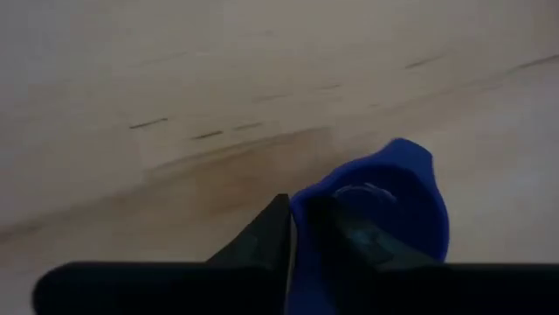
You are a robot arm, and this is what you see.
the dark blue measuring cup gripper-relative location (centimetres; use signs: + is right and down and forward)	[+2.8, -0.9, +0.1]
